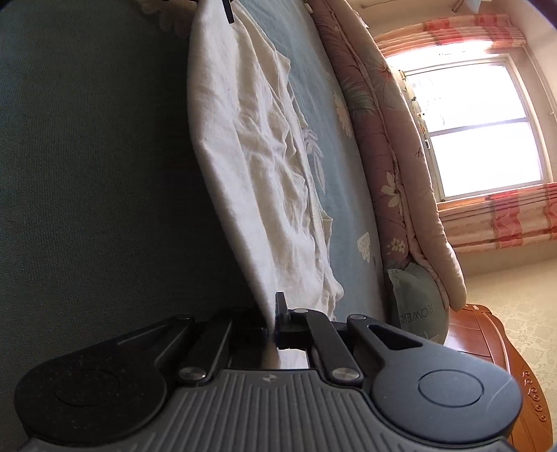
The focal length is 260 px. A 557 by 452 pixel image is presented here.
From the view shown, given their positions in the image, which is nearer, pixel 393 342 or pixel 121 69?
pixel 393 342

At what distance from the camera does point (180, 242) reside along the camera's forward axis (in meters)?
0.160

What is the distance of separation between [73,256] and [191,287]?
0.262 feet

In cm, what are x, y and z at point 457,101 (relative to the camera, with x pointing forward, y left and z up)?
(177.7, -185.4, 136.1)

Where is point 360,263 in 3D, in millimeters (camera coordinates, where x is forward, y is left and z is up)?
(521, -190, -52)

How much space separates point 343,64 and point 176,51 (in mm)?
843

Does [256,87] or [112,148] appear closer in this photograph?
[112,148]

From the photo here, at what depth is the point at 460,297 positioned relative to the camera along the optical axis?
2.349ft

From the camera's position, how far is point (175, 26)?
0.167 meters

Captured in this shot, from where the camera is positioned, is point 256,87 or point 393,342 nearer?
point 393,342

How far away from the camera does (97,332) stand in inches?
4.09

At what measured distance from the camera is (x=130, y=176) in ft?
0.441

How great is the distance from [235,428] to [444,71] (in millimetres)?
3023

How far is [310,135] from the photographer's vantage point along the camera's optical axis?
405mm

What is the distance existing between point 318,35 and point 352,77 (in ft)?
0.724

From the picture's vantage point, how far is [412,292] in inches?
26.36

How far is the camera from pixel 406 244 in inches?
31.35
